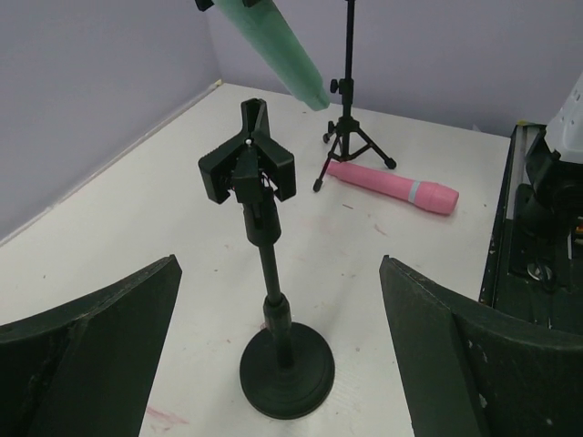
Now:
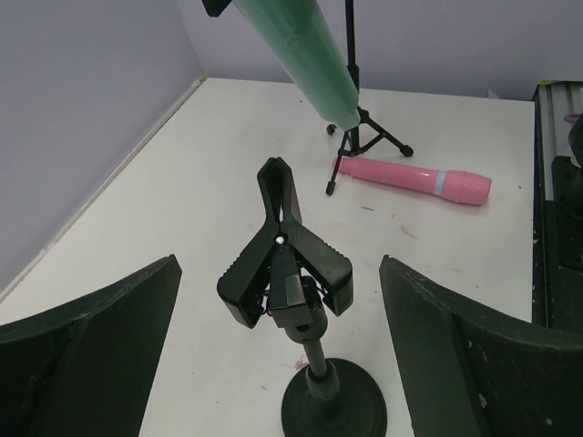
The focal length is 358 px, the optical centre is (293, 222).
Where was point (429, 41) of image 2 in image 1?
[424, 74]
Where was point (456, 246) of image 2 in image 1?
[421, 246]
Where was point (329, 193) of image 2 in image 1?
[316, 190]
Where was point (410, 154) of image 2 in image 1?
[393, 166]
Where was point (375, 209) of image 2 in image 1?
[354, 208]
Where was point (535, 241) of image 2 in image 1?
[491, 252]
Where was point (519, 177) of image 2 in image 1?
[486, 197]
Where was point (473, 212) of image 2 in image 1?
[440, 220]
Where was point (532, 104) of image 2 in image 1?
[508, 140]
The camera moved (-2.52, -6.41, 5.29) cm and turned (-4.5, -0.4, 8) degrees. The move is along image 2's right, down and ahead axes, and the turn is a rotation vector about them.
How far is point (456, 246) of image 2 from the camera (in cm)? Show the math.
Match in image 1: (421, 246)
Lens distortion: small
With the camera's turn undone = (421, 246) rotated by (4.5, 0.4, -8) degrees = (424, 200)
Shift in y = 200 - 246 = -46 px
Pixels from centre = 200 - 222 = -22 px
Depth = (focal length × move down - pixels from centre × move ahead) / shift = (358 × (-6.41) - (-22) × 5.29) / (-46) = (-2294.78 - (-116.38)) / (-46) = -2178.4 / (-46) = 47.4 cm
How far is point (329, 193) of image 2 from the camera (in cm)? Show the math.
Match in image 1: (316, 190)
Lens distortion: small
With the camera's turn undone = (316, 190) rotated by (4.5, 0.4, -8) degrees = (312, 158)
Shift in y = 158 - 193 = -35 px
Pixels from centre = 158 - 222 = -64 px
Depth = (focal length × move down - pixels from centre × move ahead) / shift = (358 × (-6.41) - (-64) × 5.29) / (-35) = (-2294.78 - (-338.56)) / (-35) = -1956.22 / (-35) = 55.9 cm
